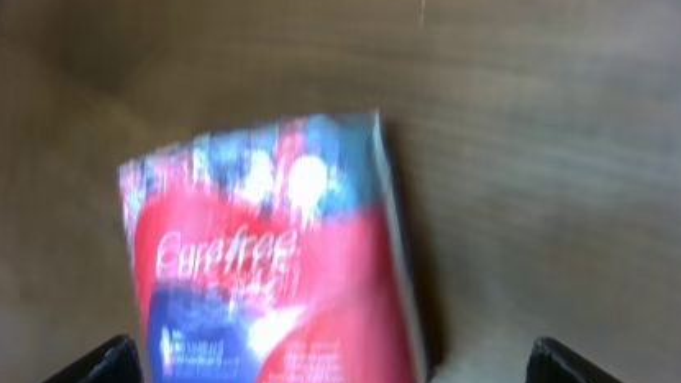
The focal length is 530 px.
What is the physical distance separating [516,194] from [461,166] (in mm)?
25

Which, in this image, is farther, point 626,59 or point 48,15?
point 48,15

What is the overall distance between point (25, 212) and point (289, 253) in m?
0.282

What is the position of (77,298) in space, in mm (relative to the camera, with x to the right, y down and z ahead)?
(-180, 73, 362)

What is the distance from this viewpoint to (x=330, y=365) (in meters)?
0.203

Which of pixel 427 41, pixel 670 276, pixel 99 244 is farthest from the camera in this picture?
pixel 99 244

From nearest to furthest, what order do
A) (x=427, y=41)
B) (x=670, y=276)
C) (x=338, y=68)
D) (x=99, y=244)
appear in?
1. (x=670, y=276)
2. (x=427, y=41)
3. (x=338, y=68)
4. (x=99, y=244)

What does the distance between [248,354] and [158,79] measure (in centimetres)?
18.1

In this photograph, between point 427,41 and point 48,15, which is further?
point 48,15

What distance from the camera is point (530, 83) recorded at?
0.214 meters

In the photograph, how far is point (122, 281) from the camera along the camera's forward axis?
1.111 ft

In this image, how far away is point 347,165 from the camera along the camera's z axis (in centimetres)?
19.8

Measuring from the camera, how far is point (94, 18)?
1.123ft

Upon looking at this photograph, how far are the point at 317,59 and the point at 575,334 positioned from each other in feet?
0.546

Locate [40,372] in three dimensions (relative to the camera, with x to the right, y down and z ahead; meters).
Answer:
(-0.220, 0.132, 0.388)

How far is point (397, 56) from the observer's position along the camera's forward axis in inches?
9.48

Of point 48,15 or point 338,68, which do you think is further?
point 48,15

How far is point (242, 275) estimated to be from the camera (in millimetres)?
214

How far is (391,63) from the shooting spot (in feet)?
0.795

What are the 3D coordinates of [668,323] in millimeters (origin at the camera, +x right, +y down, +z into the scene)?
(119, 47, 195)

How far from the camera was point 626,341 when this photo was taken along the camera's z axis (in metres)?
0.203

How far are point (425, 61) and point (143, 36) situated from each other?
184mm

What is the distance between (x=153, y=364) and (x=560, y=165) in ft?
0.639
